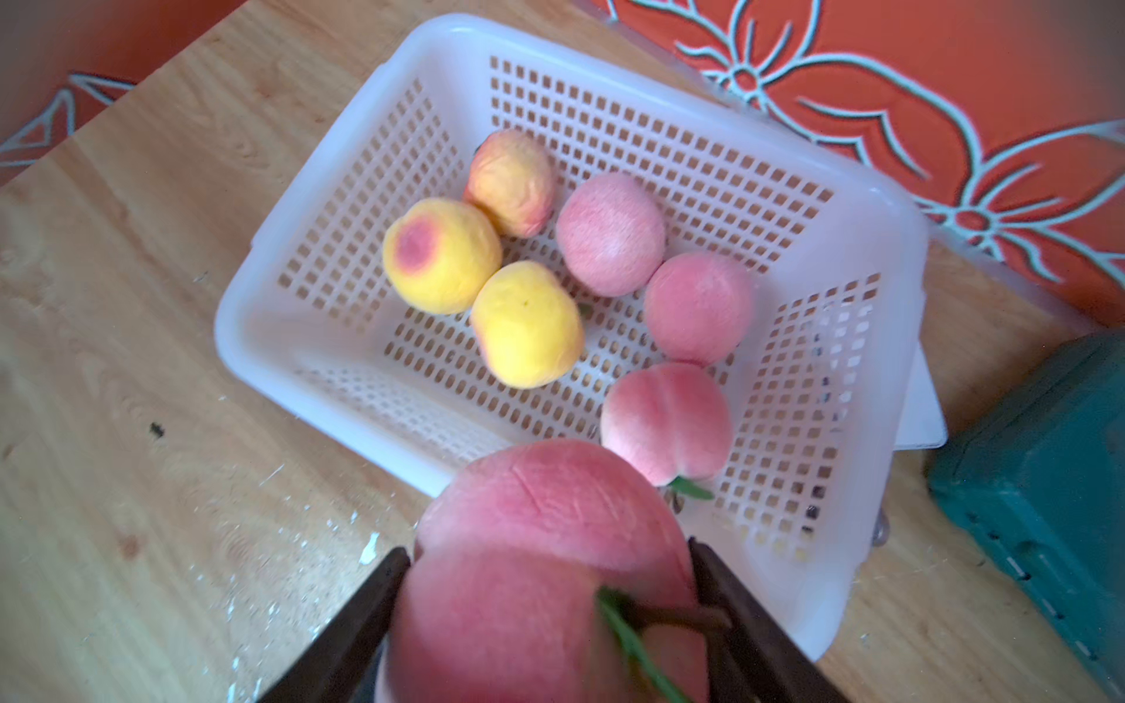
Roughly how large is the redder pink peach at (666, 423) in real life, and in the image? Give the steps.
Actual size ≈ 7.6 cm
Opposite edges: (601, 433), (729, 414)
Size in pixels = sqrt((729 - 601)^2 + (433 - 414)^2) = 129 px
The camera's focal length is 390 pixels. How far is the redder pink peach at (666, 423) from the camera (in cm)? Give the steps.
Distance = focal length * actual size / size in pixels = 390 * 7.6 / 129 = 23.0 cm
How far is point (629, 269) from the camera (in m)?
0.268
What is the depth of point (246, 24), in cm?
41.8
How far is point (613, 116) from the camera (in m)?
0.275
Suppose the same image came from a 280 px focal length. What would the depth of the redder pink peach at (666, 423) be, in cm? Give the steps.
Distance = focal length * actual size / size in pixels = 280 * 7.6 / 129 = 16.5 cm
